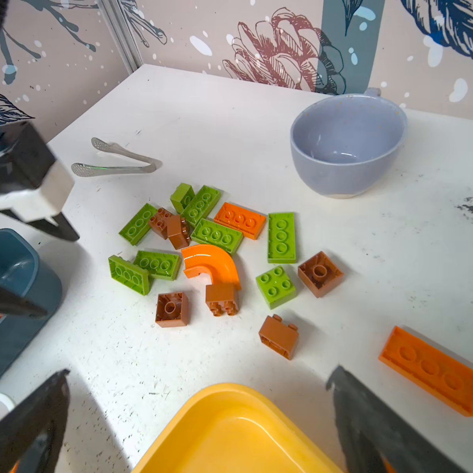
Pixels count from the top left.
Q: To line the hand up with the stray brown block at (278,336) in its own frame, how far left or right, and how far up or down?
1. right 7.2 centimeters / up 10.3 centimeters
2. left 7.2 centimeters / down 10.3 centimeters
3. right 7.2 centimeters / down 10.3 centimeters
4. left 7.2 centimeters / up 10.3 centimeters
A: 3.
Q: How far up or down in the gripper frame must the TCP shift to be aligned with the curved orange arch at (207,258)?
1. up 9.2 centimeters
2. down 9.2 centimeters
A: 2.
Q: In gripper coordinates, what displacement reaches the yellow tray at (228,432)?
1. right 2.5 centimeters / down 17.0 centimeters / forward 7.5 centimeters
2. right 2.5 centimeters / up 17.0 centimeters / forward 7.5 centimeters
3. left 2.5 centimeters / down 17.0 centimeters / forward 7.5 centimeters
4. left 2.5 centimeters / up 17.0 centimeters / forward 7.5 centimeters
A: 1.
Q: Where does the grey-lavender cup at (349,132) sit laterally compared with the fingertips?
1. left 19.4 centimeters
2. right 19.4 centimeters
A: 2.
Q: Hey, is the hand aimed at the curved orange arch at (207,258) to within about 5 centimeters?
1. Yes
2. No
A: 2.
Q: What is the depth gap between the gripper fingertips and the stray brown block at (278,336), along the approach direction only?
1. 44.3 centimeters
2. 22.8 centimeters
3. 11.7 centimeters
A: 3.
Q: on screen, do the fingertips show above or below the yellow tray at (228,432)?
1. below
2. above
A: 2.
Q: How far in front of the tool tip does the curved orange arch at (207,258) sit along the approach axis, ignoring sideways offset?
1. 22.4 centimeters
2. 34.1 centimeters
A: 1.
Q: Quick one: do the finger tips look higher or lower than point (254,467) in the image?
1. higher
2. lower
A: 1.
